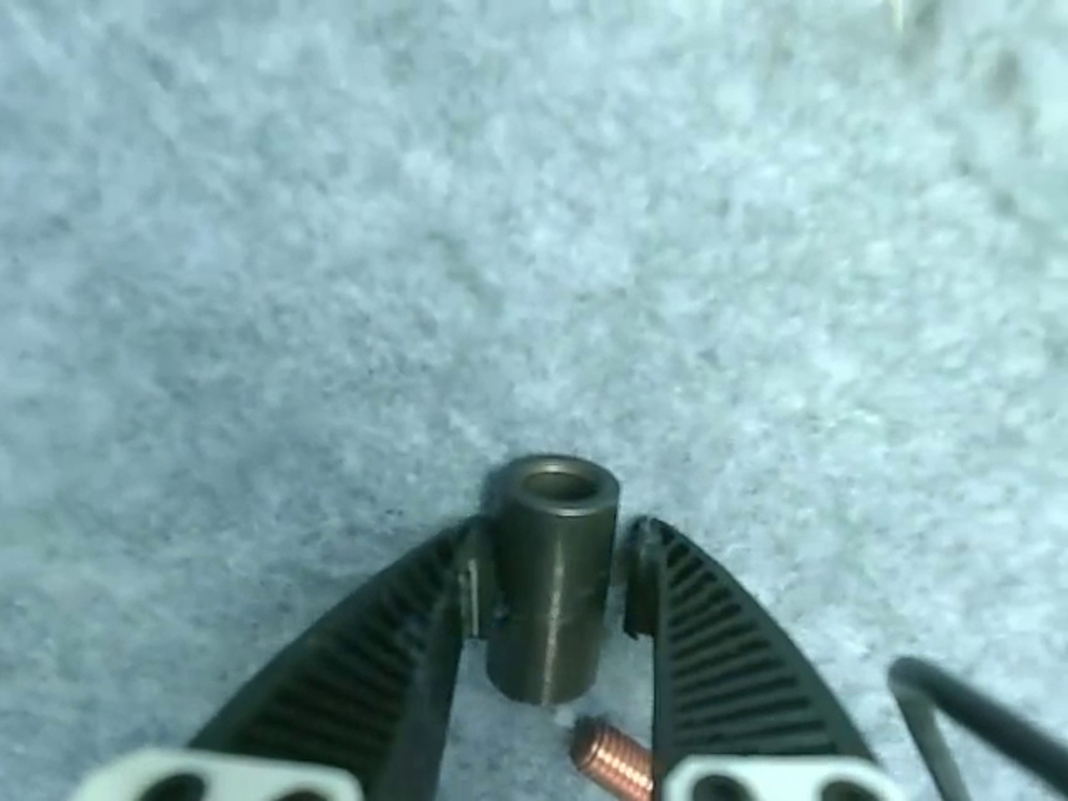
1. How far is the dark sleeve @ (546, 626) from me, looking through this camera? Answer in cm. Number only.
10.9
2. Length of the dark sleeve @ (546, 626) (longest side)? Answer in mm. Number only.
39
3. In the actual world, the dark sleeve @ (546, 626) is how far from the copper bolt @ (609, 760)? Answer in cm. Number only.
3.6
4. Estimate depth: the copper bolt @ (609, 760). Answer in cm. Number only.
12.9
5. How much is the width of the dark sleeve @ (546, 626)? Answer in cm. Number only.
1.7
